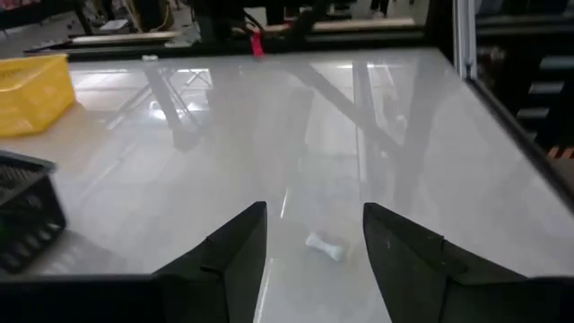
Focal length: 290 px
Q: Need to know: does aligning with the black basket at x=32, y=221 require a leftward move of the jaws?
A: Yes.
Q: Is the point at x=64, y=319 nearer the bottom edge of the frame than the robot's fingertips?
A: Yes.
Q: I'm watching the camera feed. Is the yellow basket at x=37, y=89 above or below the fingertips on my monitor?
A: Above.
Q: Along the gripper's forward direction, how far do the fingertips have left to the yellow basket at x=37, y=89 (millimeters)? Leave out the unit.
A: 233
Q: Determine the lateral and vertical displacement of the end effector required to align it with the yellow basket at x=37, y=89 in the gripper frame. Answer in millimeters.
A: left by 293, up by 24
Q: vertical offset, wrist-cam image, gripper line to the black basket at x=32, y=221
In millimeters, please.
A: down by 41
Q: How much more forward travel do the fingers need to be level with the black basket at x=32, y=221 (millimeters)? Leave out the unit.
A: 62
